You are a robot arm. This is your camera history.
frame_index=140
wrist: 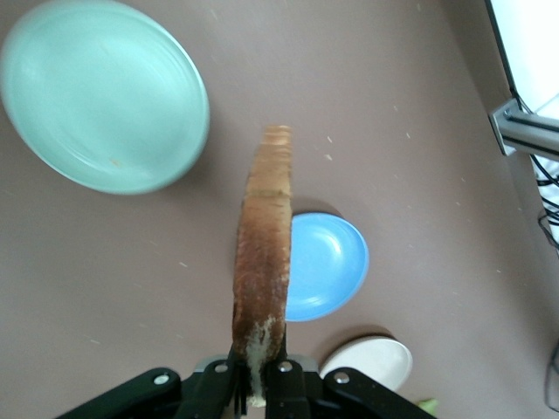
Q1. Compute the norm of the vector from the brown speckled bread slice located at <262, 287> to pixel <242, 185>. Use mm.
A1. It comes to 364mm.

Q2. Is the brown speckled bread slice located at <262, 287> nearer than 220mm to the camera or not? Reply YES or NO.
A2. YES

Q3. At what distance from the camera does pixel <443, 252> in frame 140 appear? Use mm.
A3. 608mm from the camera.

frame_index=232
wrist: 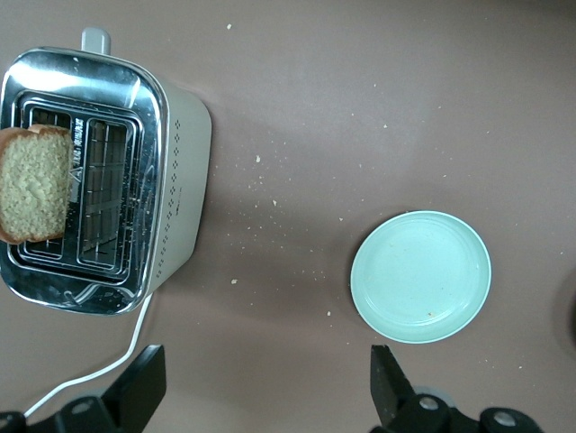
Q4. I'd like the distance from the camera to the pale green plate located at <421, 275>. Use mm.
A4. Around 514mm.

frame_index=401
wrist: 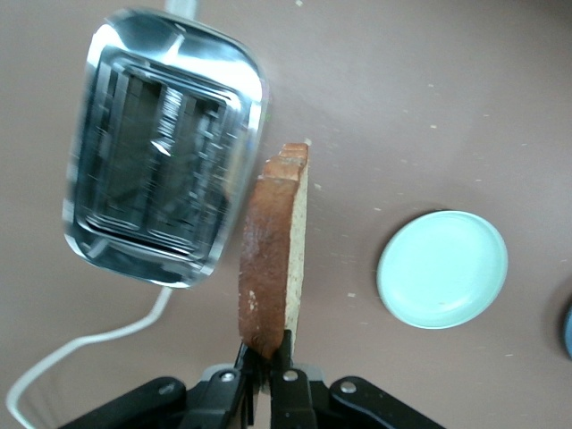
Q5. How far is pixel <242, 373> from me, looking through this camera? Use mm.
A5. 122mm.

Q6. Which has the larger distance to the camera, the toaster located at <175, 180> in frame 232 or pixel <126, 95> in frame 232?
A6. the toaster located at <175, 180> in frame 232

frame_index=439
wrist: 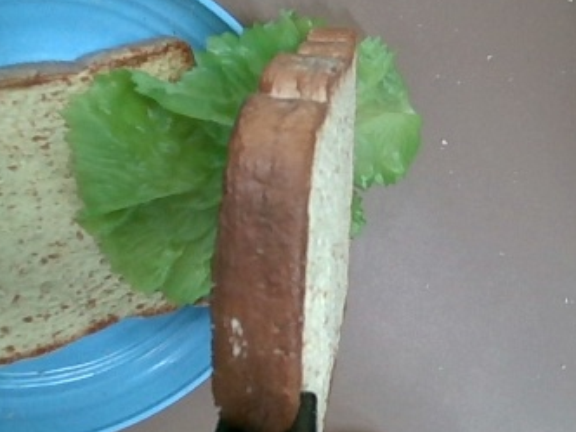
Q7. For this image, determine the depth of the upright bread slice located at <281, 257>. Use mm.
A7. 126mm from the camera.

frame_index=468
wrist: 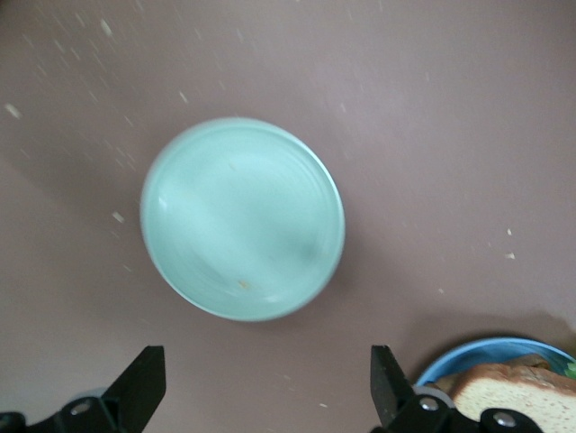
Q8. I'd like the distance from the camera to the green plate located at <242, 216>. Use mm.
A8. 361mm or so.

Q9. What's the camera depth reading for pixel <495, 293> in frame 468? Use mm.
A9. I'd say 356mm.

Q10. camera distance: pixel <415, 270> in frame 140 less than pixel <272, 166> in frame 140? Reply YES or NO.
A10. NO

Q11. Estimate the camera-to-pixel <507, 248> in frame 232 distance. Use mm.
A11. Somewhere near 506mm.

